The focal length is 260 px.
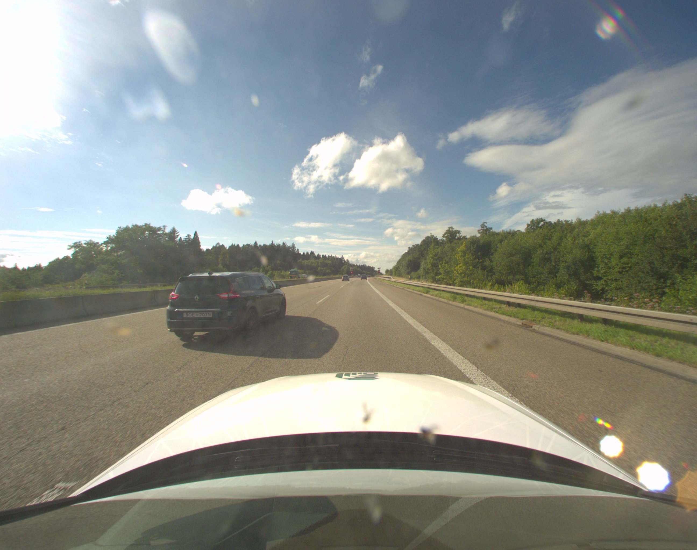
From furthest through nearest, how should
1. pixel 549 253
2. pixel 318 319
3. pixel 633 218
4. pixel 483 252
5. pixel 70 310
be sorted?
pixel 483 252, pixel 549 253, pixel 633 218, pixel 70 310, pixel 318 319

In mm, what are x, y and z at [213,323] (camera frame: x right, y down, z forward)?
(-2554, 903, 4750)

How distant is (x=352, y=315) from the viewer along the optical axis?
963 centimetres

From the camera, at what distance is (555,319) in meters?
7.58

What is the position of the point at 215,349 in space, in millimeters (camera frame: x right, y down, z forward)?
(-2374, 1294, 4494)

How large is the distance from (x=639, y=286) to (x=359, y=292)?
3034 centimetres

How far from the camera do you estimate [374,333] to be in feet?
21.8

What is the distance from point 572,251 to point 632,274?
11.0 meters

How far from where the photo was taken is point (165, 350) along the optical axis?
13.4 ft

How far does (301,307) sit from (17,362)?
8204 millimetres

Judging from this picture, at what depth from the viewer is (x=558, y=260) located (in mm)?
40413

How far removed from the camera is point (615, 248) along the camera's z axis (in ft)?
105

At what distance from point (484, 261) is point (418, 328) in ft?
199

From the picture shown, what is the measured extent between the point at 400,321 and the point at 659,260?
3245 centimetres

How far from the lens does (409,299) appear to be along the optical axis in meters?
15.6

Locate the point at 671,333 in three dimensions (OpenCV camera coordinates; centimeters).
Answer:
(629, 117, 516)

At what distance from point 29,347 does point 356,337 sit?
7.11 m

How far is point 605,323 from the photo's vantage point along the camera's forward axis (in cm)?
620

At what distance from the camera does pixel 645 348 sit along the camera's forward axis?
4745 mm

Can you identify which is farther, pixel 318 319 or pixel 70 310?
pixel 70 310

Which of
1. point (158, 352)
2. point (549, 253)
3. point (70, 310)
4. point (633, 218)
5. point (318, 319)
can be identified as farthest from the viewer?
point (549, 253)

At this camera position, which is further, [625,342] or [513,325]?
[513,325]

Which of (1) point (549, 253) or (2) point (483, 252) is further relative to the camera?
(2) point (483, 252)
